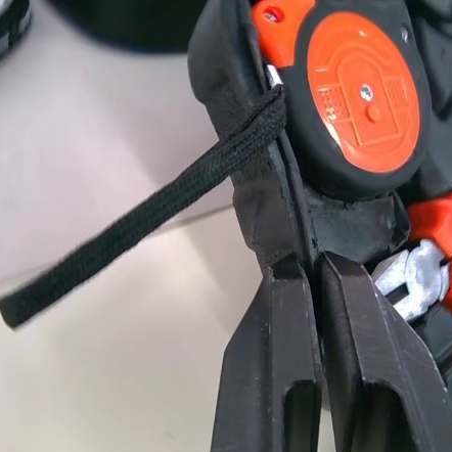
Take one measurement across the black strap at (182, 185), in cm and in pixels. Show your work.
True size ≈ 7.2 cm
Edge pixels: (5, 322), (284, 107)
Size in pixels = √((284 − 5)² + (322 − 107)²) = 352 px
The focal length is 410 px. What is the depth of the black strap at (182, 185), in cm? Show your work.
Depth = focal length × true size / size in pixels = 410 × 7.2 / 352 = 8.4 cm
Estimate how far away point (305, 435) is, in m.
0.062
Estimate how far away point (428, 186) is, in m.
0.139
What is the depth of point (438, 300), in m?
0.129
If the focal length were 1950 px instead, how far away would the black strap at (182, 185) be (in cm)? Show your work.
Depth = focal length × true size / size in pixels = 1950 × 7.2 / 352 = 39.9 cm
